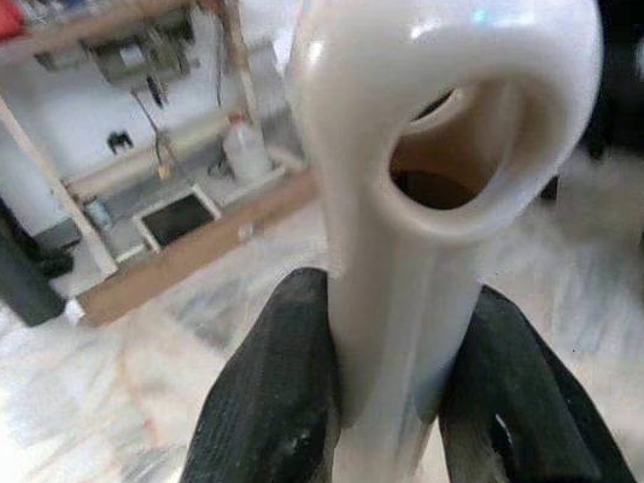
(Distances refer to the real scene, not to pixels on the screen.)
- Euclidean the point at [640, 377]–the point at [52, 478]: 120.5 centimetres
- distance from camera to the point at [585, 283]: 108.6 centimetres
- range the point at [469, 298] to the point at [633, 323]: 111.8 centimetres
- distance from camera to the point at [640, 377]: 88.6 centimetres
